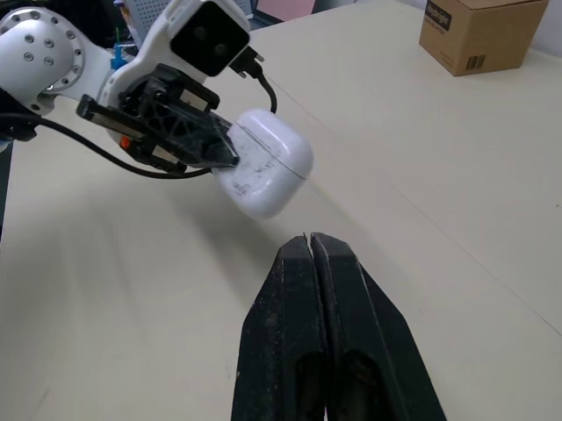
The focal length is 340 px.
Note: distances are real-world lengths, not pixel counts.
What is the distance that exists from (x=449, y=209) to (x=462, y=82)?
267mm

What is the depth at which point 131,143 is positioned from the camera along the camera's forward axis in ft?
0.701

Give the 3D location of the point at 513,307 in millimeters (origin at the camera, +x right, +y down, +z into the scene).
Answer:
(177, 75, 257)

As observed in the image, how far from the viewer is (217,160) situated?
0.572 ft

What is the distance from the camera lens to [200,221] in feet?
1.127

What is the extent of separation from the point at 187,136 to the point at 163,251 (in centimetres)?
16.4

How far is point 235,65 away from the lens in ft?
0.782

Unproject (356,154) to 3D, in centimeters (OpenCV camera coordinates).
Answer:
(8.5, -6.5, 40.1)

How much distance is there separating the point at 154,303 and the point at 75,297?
0.073 meters

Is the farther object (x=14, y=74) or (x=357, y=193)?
(x=357, y=193)

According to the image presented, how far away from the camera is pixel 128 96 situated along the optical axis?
21.5 cm

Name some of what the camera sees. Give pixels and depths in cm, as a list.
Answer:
- case [268, 171]: 15.0 cm

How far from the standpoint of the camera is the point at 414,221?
32.5 centimetres

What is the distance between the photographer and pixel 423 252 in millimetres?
299

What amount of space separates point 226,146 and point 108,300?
0.652ft

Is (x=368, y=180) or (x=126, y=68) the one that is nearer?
(x=126, y=68)

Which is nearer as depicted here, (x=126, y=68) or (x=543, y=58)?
(x=126, y=68)

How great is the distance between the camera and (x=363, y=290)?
67mm
